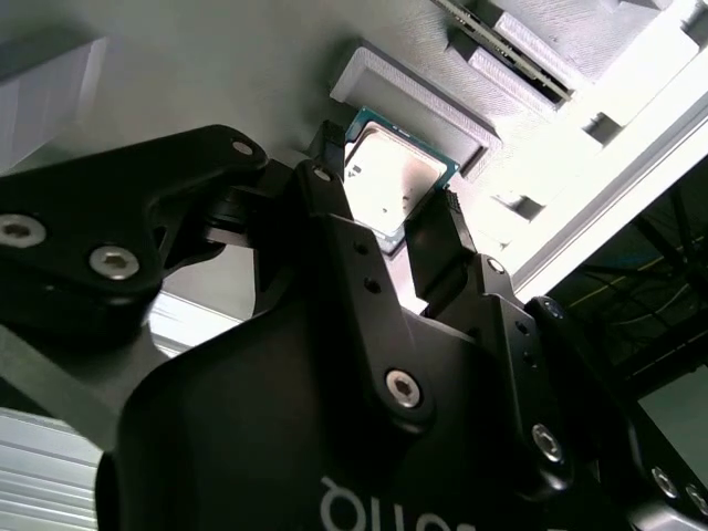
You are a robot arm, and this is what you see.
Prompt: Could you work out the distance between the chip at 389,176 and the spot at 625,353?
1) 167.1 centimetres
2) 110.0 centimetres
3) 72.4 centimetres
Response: 1) 167.1 centimetres

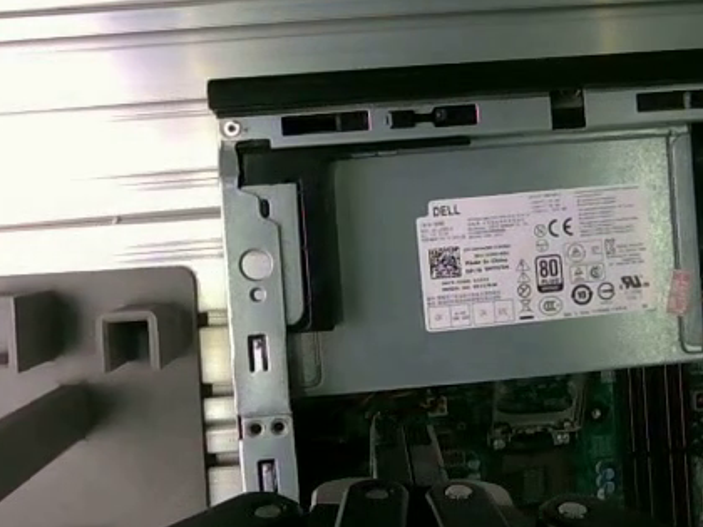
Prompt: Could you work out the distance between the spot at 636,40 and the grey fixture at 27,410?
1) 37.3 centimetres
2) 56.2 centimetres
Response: 1) 37.3 centimetres

